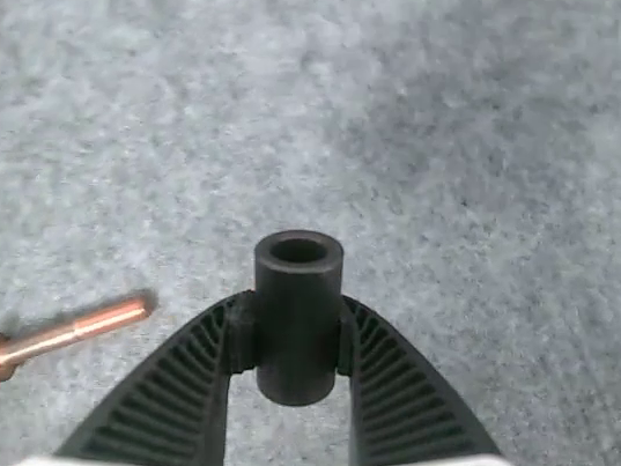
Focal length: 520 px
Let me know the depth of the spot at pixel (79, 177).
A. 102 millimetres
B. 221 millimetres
B. 221 millimetres
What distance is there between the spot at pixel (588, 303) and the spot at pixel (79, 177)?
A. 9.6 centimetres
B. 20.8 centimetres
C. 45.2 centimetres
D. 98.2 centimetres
B. 20.8 centimetres
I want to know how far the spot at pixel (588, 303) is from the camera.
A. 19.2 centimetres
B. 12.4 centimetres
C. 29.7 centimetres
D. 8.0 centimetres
A. 19.2 centimetres
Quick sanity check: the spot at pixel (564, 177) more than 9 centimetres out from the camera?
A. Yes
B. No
A. Yes
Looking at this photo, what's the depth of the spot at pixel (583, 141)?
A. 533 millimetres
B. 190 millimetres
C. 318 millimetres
B. 190 millimetres
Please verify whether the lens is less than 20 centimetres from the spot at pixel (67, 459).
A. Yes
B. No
A. Yes
